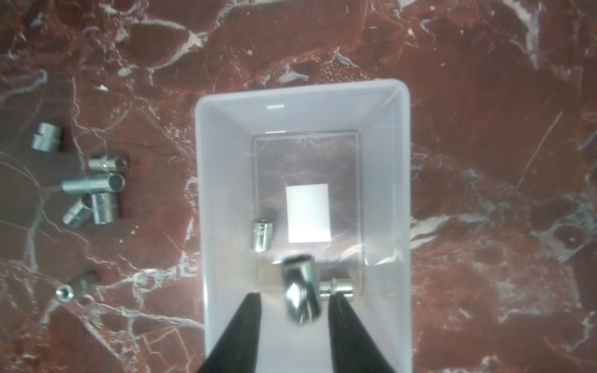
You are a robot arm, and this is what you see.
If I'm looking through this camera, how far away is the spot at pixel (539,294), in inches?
roughly 6.4 inches

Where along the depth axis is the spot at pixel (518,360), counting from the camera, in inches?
roughly 6.5 inches

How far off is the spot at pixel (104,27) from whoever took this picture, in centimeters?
roughly 19.7 centimeters

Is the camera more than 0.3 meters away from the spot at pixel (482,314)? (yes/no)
no

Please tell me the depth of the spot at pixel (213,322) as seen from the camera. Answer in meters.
roughly 0.120 meters

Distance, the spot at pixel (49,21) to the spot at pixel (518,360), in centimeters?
roughly 50.1 centimeters

